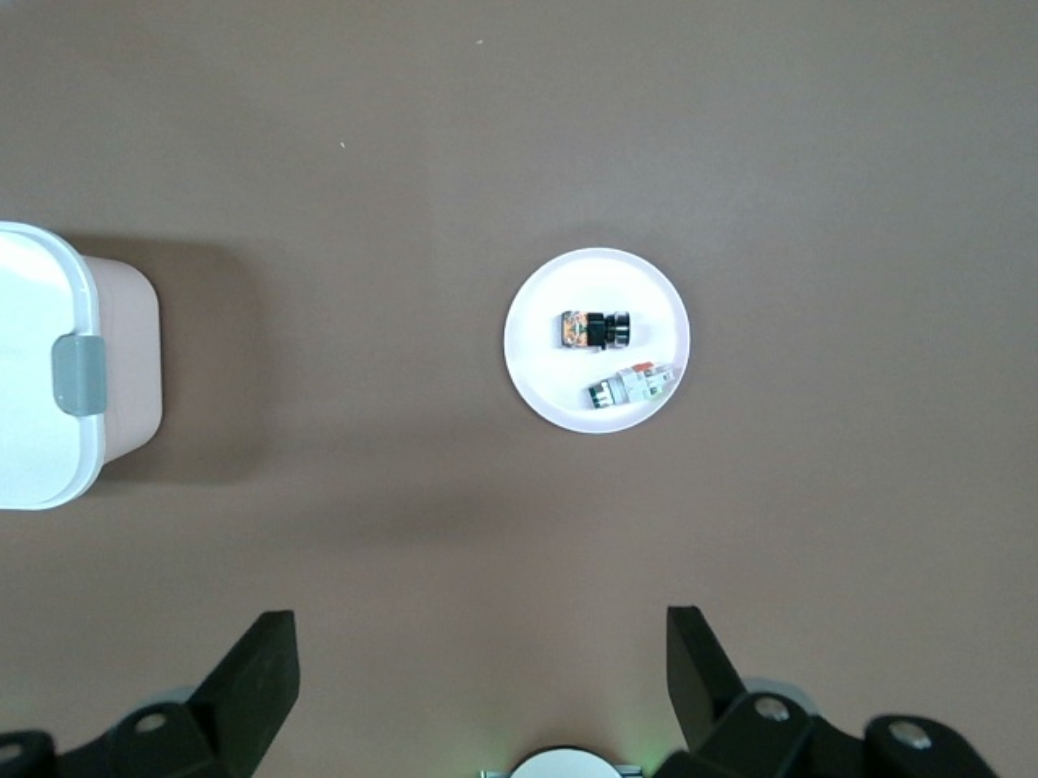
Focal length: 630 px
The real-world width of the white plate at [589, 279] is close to 19 cm.
